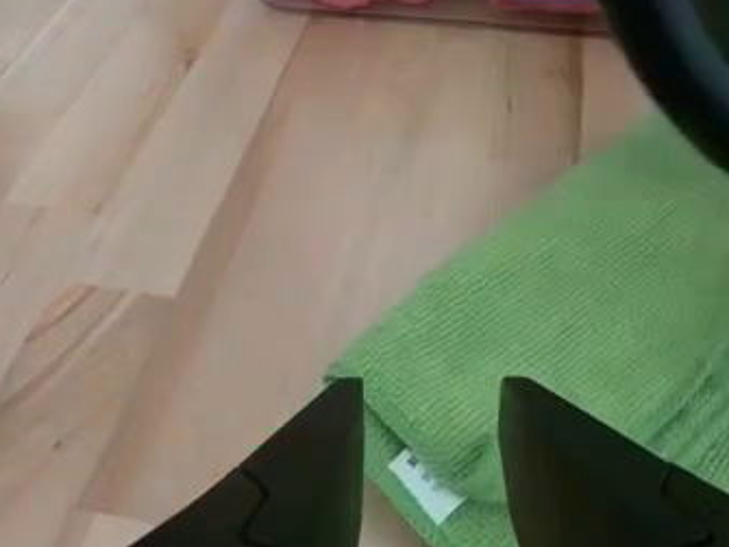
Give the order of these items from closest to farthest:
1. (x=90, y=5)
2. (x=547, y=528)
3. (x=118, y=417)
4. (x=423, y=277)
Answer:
(x=547, y=528) < (x=118, y=417) < (x=423, y=277) < (x=90, y=5)

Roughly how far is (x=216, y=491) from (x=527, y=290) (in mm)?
185

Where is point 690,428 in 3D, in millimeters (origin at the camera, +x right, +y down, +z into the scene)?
(97, 46, 208)

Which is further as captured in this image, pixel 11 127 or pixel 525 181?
pixel 11 127

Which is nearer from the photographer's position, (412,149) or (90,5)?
(412,149)

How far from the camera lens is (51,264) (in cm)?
26.8

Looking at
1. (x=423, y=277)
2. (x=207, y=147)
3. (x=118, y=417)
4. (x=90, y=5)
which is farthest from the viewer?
(x=90, y=5)

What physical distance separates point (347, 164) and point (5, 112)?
0.548ft

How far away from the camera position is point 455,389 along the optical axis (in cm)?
21.4

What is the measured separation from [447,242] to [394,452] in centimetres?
8.8

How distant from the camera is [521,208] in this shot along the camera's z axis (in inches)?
10.52

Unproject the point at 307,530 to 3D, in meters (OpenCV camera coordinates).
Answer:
(-0.005, 0.022, 0.062)

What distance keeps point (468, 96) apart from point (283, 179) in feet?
0.307

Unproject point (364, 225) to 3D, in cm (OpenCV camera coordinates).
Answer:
(0.0, -1.8, 27.1)

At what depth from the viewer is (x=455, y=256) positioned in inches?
9.91

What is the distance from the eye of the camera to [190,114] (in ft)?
1.055

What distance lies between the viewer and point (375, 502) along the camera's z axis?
7.91 inches

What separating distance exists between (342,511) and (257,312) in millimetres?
173

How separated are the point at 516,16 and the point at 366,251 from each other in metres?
0.165

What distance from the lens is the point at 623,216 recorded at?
0.261 m

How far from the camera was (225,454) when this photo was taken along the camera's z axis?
213 mm

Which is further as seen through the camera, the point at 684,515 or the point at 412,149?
the point at 412,149

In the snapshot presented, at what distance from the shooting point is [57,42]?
0.367m
